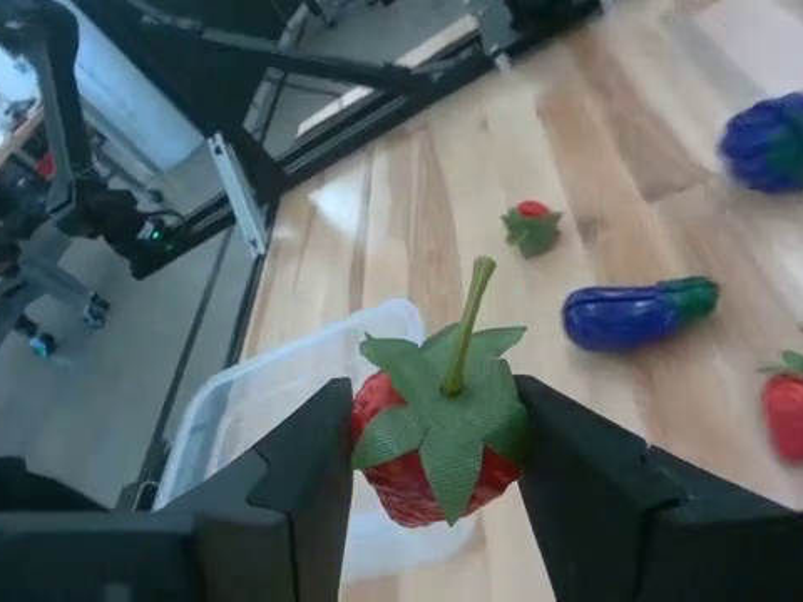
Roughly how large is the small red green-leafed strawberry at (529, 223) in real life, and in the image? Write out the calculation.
Physical size: about 3.5 cm
Opposite edges: (514, 208), (551, 245)
Size in the image = sqrt((551 - 514)^2 + (245 - 208)^2) = 52 px
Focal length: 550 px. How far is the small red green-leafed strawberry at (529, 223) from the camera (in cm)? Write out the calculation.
Distance from the camera = focal length * physical size / size in the image = 550 * 3.5 / 52 = 37.0 cm
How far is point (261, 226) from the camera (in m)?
0.635
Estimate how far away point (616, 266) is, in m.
0.324
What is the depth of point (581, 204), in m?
0.372
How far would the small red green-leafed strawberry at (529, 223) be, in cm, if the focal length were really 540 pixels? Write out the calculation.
Distance from the camera = focal length * physical size / size in the image = 540 * 3.5 / 52 = 36.3 cm
